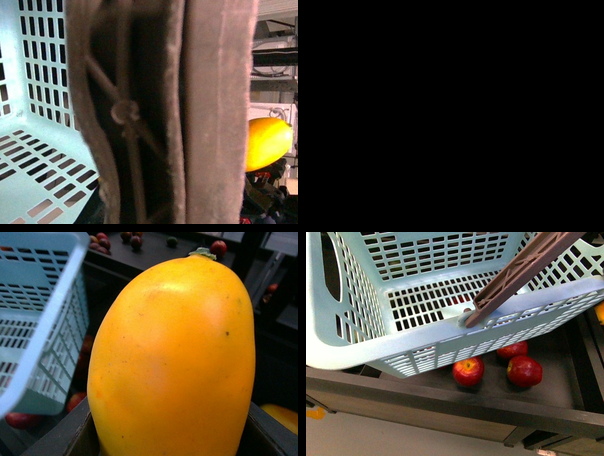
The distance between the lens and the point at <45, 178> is 269 millimeters.
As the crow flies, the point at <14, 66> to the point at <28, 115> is 67 millimeters.
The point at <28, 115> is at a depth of 341 millimeters.
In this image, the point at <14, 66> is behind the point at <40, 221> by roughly 90 millimeters.
